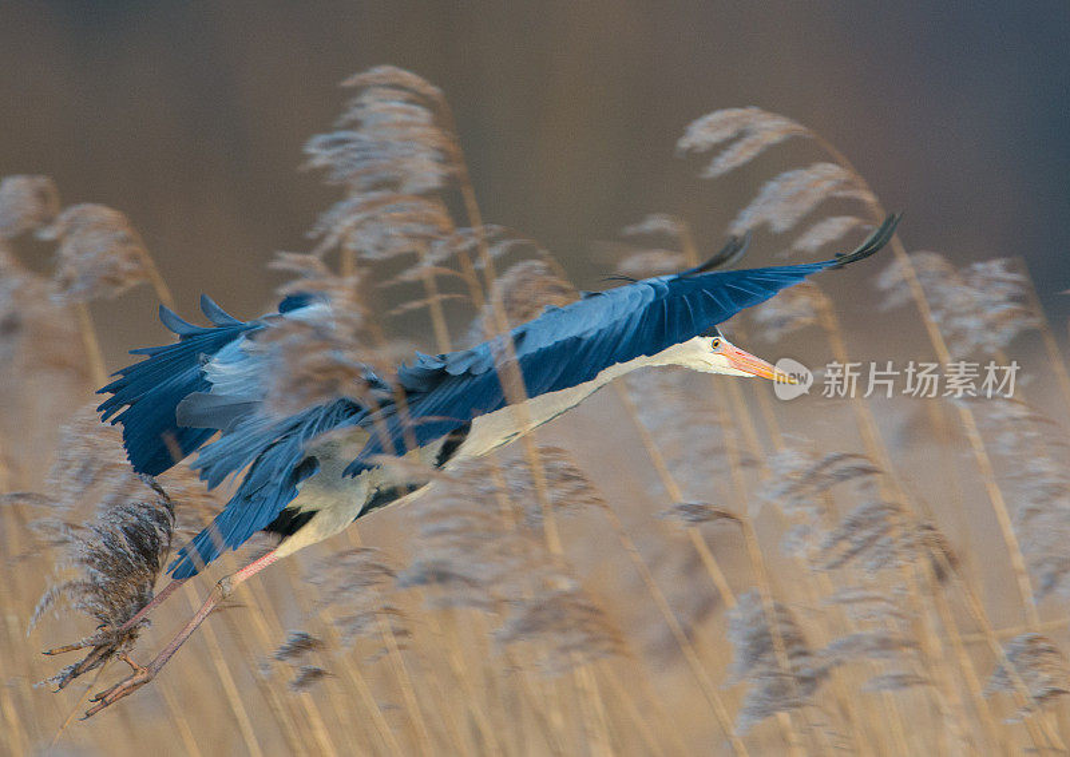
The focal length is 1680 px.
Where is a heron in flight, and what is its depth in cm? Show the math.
Position in the image: (428, 423)
Opposite edges: (54, 650), (890, 236)
Span in pixels = √((890 - 54)² + (650 - 236)²) = 933 px
Actual span ≈ 142.8 cm
Depth = focal length · actual span / span in pixels = 1680 · 142.8 / 933 = 257.1 cm
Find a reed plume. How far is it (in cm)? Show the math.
Position in the image: (111, 575)
Opposite edges: (60, 688), (154, 484)
Span in pixels = √((154 - 60)² + (688 - 484)²) = 225 px
Actual span ≈ 34.1 cm
Depth = focal length · actual span / span in pixels = 1680 · 34.1 / 225 = 254.6 cm
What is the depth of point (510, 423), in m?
2.60
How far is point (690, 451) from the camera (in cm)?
306.8
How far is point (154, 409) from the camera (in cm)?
283.5
